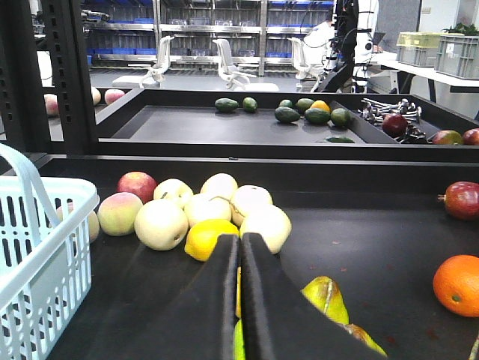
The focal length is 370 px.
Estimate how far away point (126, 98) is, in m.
1.35
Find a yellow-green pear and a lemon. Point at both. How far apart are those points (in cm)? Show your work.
Yellow-green pear: pixel (322, 292), depth ~ 41.0 cm
Lemon: pixel (202, 239), depth ~ 56.1 cm
Difference across the image ~ 14.9 cm
Depth difference = 56.1 - 41.0 = 15.1 cm
Total distance = sqrt(difference across the image**2 + depth difference**2) = sqrt(14.9**2 + 15.1**2) = 21.2 cm
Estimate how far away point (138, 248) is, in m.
0.62
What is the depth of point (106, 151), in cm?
90.8
